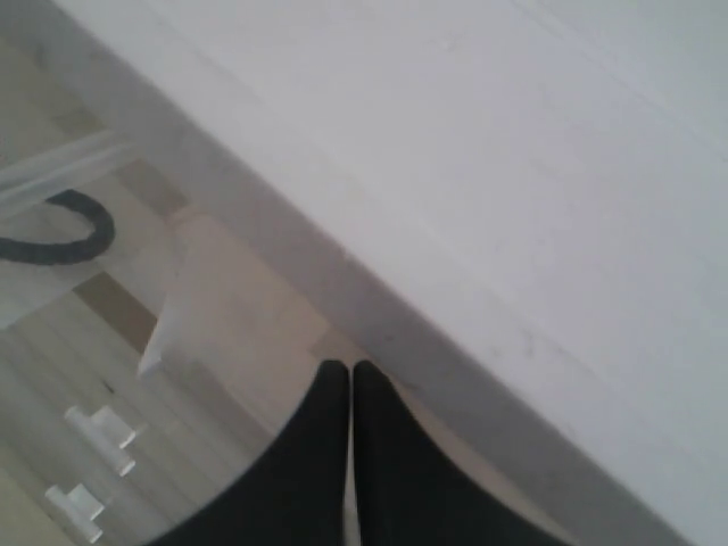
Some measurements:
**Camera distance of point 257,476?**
74 millimetres

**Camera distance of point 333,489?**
70 millimetres

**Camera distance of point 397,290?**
94 millimetres

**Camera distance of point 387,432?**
86 millimetres

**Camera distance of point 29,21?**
104 millimetres

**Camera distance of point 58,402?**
198 millimetres

